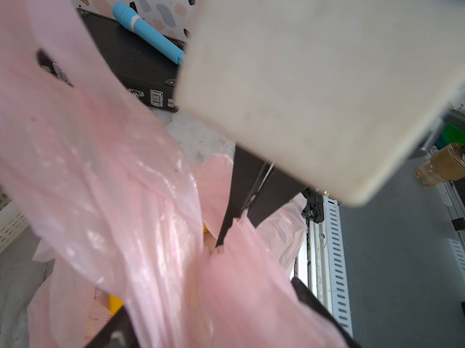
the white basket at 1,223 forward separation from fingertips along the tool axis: 4.7 in
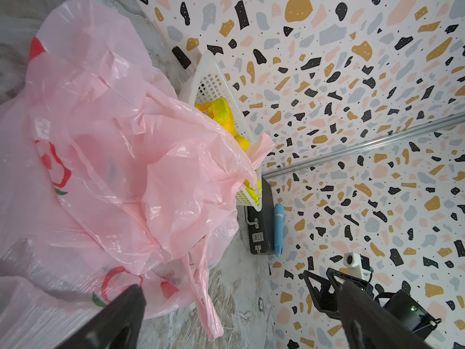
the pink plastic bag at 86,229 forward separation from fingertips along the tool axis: 4.6 in
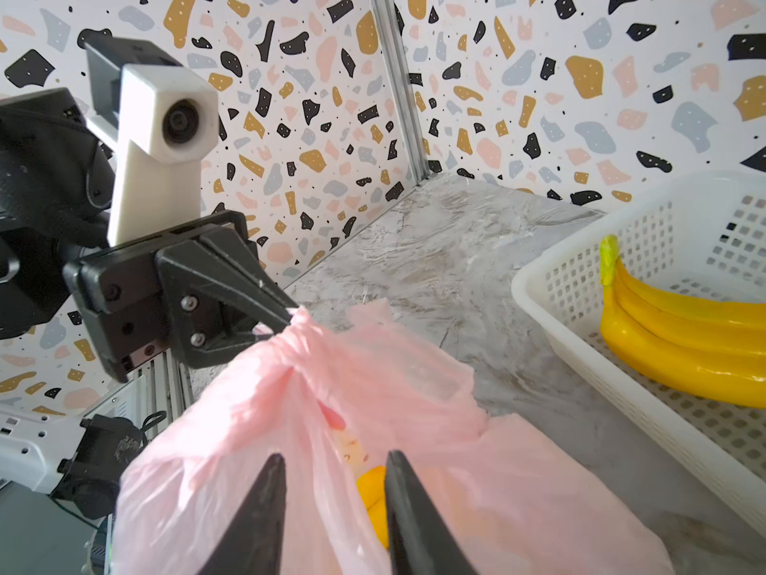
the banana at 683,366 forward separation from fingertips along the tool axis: 6.5 in
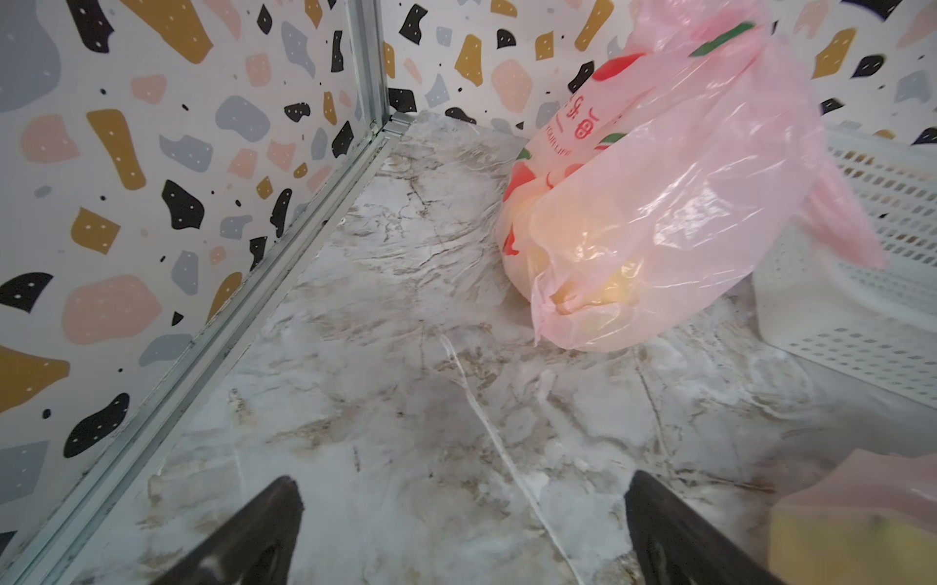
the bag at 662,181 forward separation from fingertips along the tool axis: 5.6 in
